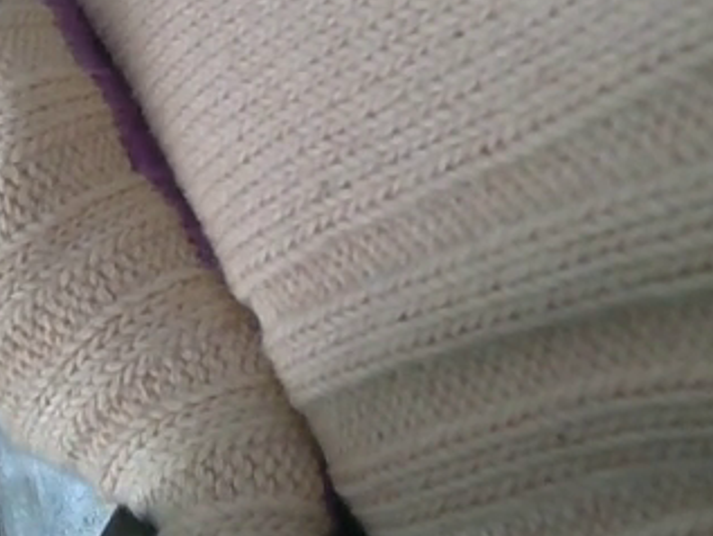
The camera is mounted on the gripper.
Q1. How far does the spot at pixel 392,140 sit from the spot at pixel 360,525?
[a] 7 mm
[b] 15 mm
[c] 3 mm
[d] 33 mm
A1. d

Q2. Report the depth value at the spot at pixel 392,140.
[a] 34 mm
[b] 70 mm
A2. b

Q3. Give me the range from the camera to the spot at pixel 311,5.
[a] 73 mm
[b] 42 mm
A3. a

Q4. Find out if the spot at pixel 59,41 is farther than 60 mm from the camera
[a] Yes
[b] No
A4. a

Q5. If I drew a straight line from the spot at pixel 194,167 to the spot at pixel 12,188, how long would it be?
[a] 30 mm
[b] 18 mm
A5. b

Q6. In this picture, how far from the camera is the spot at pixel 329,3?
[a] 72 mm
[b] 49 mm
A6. a

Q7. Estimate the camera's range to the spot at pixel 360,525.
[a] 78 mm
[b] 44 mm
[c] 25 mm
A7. a

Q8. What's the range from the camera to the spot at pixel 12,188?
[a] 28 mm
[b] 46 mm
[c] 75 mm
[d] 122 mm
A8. c

